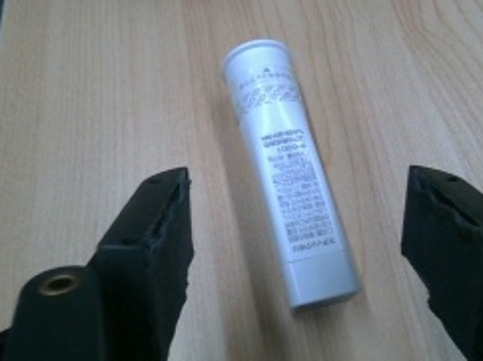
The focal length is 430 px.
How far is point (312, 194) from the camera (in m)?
0.127
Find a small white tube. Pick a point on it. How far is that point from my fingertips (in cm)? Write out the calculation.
Where the fingertips would meet: pixel (294, 200), depth: about 11.2 cm
Small white tube: pixel (316, 256), depth: about 11.9 cm
Forward = object depth - fingertip depth = 11.9 - 11.2 = 0.7 cm
Right of the fingertips: about 0.7 cm
Down from the fingertips: about 1.6 cm
Distance = sqrt(forward^2 + right^2 + down^2) = sqrt(0.7^2 + 0.7^2 + 1.6^2) = 1.9 cm
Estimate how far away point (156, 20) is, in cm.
19.2
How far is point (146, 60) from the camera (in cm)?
18.1
